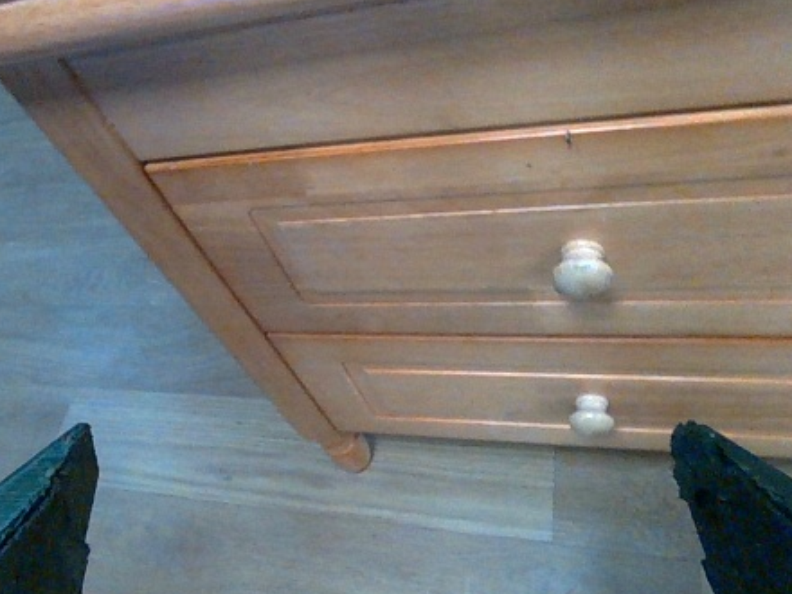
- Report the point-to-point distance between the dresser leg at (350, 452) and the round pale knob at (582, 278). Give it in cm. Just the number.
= 36.1
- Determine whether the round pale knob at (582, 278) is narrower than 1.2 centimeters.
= No.
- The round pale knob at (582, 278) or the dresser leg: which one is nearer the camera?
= round pale knob
